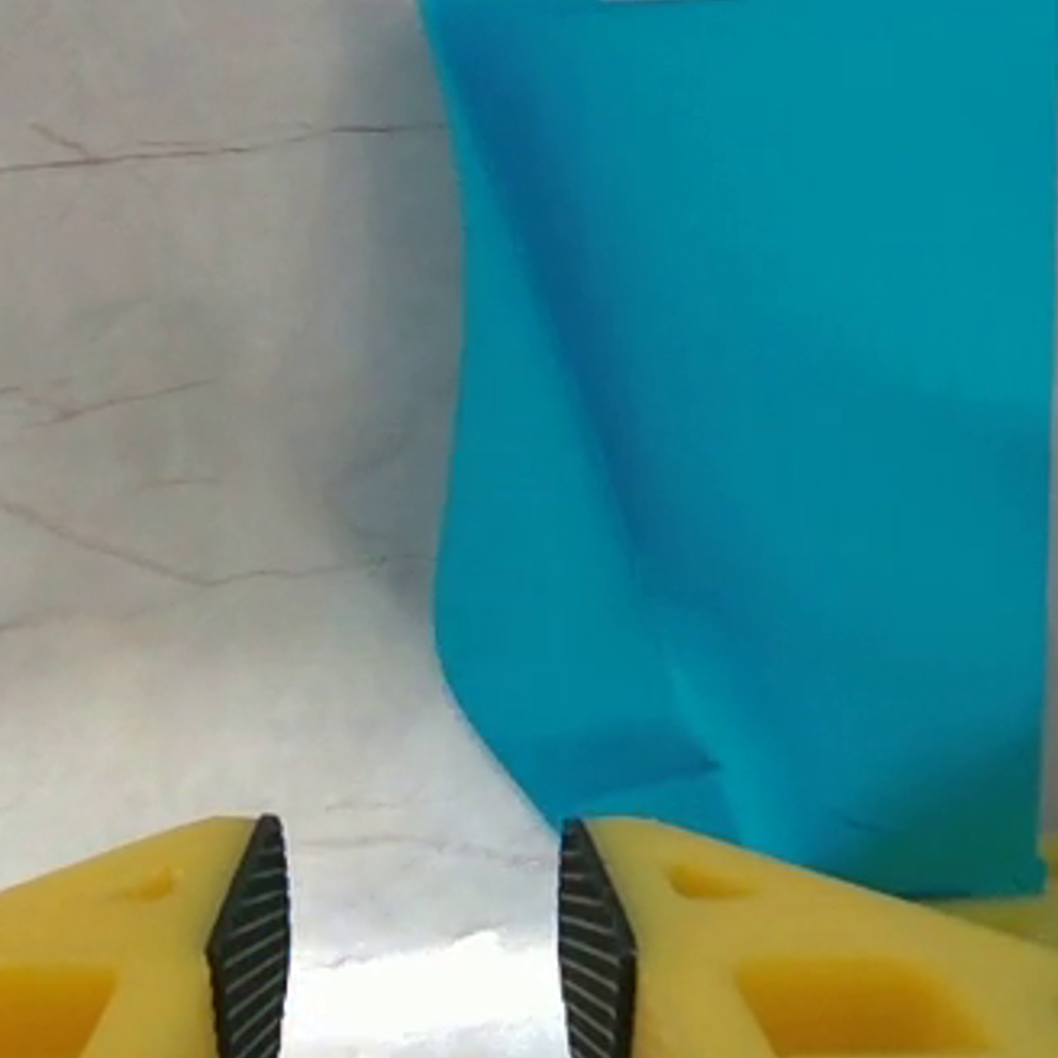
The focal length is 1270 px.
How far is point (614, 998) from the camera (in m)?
0.076
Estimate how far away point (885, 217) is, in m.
0.141
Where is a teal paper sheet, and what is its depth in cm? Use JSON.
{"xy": [740, 569], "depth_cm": 15.1}
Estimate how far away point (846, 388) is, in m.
0.144
